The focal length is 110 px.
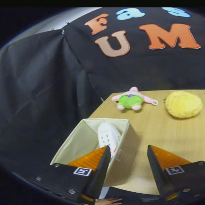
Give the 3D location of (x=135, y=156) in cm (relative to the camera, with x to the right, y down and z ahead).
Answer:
(10.3, 21.1, 30.7)

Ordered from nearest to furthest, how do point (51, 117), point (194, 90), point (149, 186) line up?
point (149, 186), point (194, 90), point (51, 117)

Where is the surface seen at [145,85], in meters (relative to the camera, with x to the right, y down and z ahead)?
(0.311, -0.153, 0.732)

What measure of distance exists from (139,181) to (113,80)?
809 millimetres

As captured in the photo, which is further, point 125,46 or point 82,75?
point 82,75

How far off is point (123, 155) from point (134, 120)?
0.270m

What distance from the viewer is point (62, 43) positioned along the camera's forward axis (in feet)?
2.322

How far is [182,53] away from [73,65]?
800mm

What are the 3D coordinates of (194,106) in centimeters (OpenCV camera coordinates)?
(34.5, 0.9, 29.6)

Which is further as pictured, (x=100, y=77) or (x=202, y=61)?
(x=100, y=77)

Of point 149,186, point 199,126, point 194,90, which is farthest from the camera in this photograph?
point 194,90

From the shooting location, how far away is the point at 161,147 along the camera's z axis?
11.73 inches

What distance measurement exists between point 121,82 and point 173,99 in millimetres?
525

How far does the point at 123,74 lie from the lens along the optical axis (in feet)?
2.560

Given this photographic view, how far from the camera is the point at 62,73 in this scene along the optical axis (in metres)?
0.779

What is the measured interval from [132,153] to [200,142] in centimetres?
25.3

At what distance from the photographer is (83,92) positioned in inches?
35.87

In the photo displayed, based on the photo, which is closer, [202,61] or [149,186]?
[149,186]

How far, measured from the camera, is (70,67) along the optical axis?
0.824 meters

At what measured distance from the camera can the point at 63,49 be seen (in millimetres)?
743

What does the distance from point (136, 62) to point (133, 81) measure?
0.577 ft

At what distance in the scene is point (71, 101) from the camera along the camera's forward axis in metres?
0.859

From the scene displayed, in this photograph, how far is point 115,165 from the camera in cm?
20.4
